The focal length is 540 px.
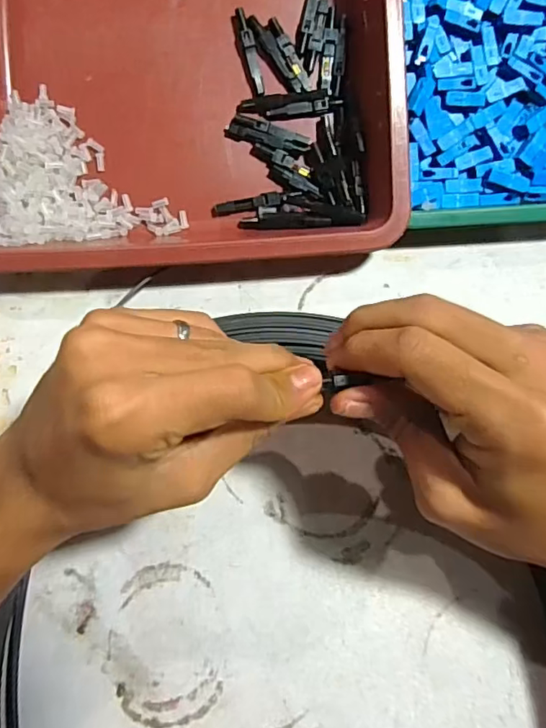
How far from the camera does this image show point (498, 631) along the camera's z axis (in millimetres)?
300

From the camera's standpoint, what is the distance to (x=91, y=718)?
0.277 m

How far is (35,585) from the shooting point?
28.9 cm

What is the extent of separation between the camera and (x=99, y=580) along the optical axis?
0.292m

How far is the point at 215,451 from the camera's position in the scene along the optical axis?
214mm

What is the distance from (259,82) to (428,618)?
317mm

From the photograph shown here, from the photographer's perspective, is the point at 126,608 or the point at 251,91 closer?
the point at 126,608

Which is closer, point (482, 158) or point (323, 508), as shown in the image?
point (323, 508)

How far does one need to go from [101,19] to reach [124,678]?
14.78 inches

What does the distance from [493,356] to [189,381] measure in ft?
0.349

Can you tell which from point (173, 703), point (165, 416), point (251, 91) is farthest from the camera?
point (251, 91)

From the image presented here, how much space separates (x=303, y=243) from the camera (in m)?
0.322

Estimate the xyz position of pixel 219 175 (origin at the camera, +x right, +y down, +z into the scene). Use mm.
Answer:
(-36, -125, 339)

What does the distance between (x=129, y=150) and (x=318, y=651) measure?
301 mm

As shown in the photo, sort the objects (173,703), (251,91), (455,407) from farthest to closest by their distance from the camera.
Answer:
1. (251,91)
2. (173,703)
3. (455,407)

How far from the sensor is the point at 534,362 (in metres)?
0.195

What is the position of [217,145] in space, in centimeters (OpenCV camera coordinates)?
(-3.7, -14.5, 33.6)

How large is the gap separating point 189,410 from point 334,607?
0.167 meters

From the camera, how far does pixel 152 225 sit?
336 mm

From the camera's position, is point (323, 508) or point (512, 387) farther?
point (323, 508)

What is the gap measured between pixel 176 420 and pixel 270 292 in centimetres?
17.6

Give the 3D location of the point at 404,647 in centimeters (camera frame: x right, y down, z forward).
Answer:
(6.1, 13.1, 29.5)

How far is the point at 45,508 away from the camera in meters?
0.201
